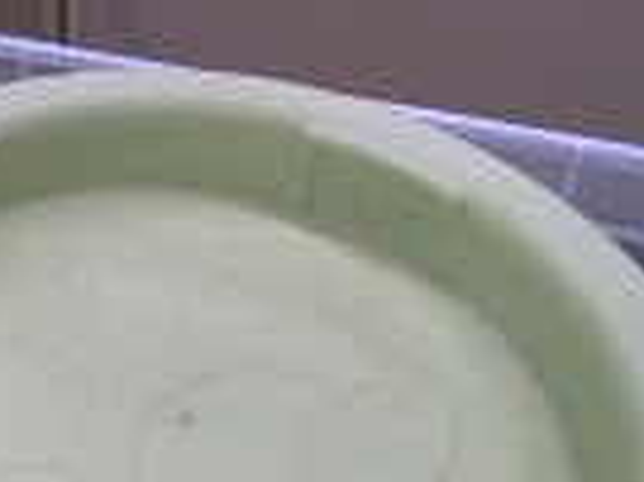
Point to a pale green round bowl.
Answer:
[202,474]

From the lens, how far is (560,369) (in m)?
0.092

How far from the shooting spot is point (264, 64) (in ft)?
4.949

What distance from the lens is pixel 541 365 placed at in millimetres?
94

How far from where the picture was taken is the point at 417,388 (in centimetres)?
9.2

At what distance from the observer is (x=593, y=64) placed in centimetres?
140.5

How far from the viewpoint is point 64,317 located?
9.0 cm

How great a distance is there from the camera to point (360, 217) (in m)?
0.104

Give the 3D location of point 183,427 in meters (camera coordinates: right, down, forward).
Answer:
(-0.011, 0.015, 0.085)

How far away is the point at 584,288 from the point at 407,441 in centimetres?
1.9

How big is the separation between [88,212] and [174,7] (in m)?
1.443

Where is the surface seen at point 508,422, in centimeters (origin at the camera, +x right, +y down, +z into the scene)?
(1.4, 1.5, 9.1)

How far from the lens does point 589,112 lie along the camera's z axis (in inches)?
56.68

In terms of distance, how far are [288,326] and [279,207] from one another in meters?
0.018

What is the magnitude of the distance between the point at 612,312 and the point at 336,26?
1.399 meters
